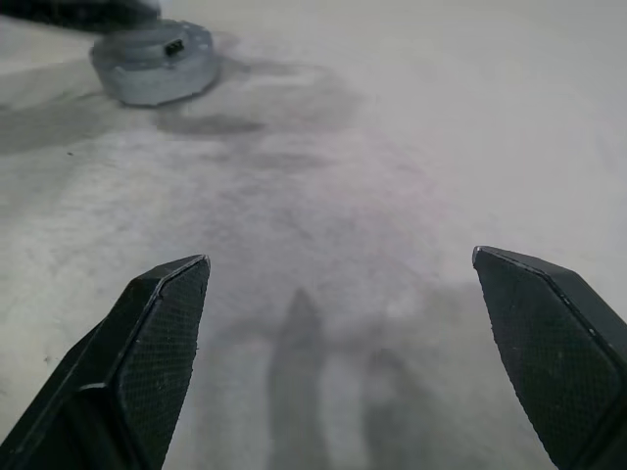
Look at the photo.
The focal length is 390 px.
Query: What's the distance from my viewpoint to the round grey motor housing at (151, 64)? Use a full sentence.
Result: The camera is separated from the round grey motor housing at (151, 64) by 26.5 cm.
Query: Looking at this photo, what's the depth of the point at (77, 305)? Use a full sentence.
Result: The distance from the camera to the point at (77, 305) comes out to 17.0 cm.
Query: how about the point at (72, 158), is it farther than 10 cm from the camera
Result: Yep
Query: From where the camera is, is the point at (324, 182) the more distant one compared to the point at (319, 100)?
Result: Nope
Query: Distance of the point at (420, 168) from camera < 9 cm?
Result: Nope
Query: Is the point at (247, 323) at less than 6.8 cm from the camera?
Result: Nope
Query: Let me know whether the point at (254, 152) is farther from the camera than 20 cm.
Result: Yep
